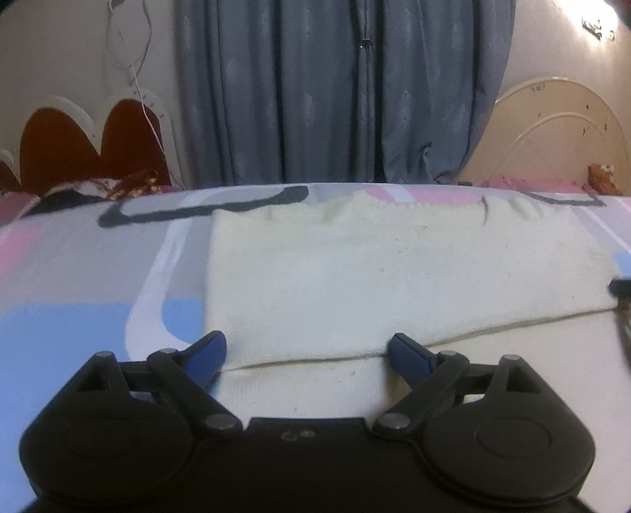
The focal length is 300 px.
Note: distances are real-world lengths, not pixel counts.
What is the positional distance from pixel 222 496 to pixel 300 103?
1115 mm

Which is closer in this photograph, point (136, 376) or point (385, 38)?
point (136, 376)

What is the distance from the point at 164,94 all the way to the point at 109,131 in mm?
299

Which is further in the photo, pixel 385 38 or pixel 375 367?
pixel 385 38

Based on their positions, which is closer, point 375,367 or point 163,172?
point 375,367

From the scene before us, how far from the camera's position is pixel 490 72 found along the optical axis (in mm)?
794

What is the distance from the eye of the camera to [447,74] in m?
0.853

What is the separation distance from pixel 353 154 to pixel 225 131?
50.5 centimetres

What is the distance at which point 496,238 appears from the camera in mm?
224

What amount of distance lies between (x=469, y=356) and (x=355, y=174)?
1.098 meters

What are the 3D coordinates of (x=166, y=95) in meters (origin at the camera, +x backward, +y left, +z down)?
(-0.941, 0.568, -0.692)

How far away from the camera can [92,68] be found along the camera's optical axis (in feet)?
2.634

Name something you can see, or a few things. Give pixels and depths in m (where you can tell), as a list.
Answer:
- bed sheet (79, 268): 0.208 m
- small cream knitted sweater (355, 276): 0.192 m
- cream headboard (564, 130)

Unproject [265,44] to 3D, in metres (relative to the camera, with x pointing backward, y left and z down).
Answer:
(-0.801, 0.144, -0.770)

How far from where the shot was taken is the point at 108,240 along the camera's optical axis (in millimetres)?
244

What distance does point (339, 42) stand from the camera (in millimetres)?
848

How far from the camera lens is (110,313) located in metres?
0.168

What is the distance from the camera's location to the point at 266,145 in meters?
1.026
